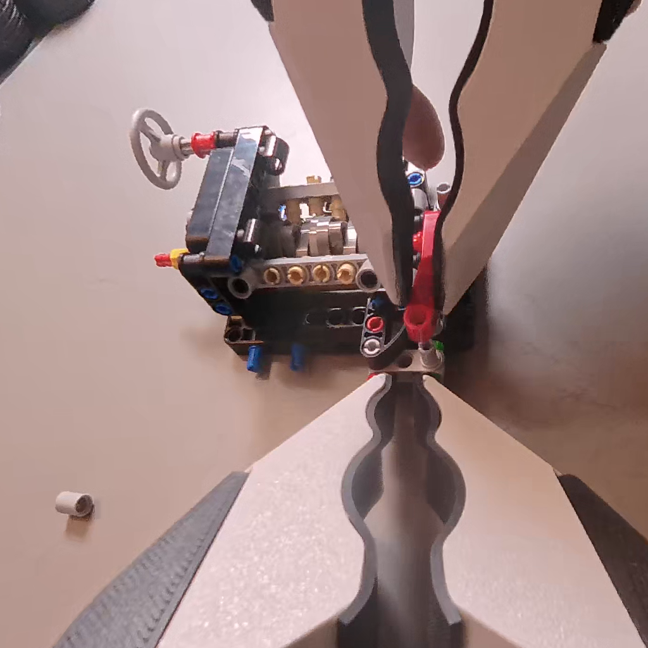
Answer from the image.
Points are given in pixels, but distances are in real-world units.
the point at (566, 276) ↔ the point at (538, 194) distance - 3.9 cm
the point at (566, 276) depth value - 17.5 cm
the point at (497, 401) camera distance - 15.6 cm
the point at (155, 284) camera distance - 22.6 cm
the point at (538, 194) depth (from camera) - 19.7 cm
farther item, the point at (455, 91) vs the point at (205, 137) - the point at (205, 137)
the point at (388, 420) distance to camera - 12.4 cm
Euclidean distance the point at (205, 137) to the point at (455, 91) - 10.1 cm
